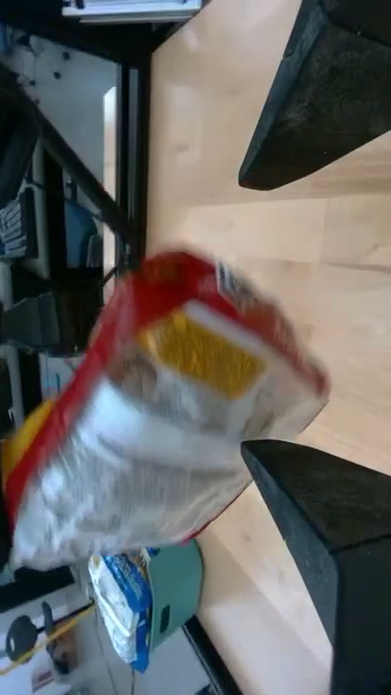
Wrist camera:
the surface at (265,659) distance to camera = 0.36 m
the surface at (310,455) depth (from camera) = 0.10 m
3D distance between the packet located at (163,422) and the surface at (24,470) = 0.04 m
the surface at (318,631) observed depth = 0.30 m
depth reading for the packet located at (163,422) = 0.09 m
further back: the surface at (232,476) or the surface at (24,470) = The surface at (232,476)
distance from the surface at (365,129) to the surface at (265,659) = 0.47 m
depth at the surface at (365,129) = 0.08 m
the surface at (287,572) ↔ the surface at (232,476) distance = 0.28 m
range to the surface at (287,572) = 0.32 m
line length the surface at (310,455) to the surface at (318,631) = 0.30 m
